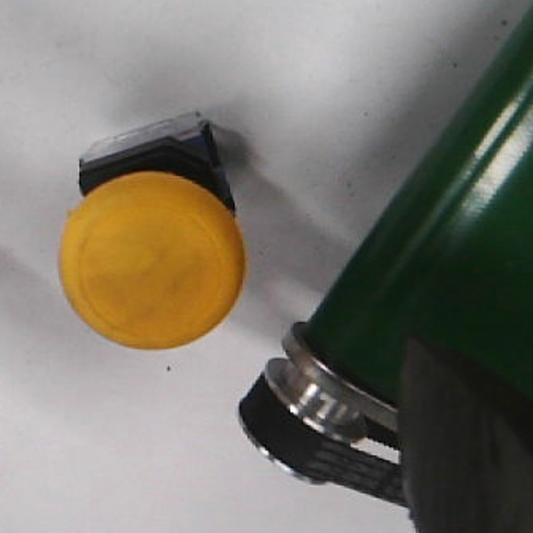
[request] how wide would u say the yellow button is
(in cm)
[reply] Around 3.7 centimetres
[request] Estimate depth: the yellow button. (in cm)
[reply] Around 15.7 centimetres
